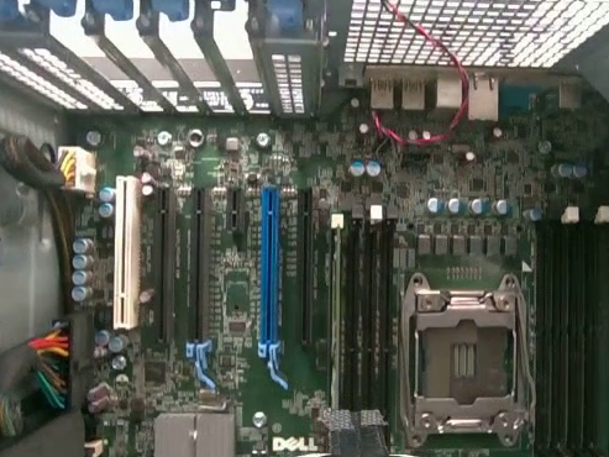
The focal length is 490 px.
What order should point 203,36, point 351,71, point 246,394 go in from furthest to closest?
1. point 246,394
2. point 351,71
3. point 203,36

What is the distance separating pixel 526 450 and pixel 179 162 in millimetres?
272

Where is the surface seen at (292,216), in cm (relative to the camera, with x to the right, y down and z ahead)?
(-0.7, -0.7, 29.2)

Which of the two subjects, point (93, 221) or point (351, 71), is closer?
point (351, 71)

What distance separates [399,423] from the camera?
0.928 feet

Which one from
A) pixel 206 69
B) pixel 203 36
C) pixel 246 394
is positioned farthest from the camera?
pixel 246 394

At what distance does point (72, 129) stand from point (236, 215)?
0.366 feet

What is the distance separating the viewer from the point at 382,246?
0.938 ft

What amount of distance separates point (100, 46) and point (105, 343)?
0.543 feet

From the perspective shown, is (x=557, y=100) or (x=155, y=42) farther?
(x=557, y=100)

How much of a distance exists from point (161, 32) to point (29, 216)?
0.431 feet

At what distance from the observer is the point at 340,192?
292 millimetres

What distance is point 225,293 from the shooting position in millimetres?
290

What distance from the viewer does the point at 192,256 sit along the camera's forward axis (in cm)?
28.7

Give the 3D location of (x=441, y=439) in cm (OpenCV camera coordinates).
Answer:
(8.2, 12.7, 28.3)

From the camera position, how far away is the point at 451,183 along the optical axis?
0.955ft

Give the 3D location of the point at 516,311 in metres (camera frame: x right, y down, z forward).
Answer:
(0.127, 0.050, 0.283)

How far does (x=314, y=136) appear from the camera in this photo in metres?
0.295

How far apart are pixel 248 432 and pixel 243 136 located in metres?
0.176

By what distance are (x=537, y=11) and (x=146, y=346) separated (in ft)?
0.866

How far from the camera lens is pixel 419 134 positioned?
291 millimetres

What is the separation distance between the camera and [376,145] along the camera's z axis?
0.293 metres
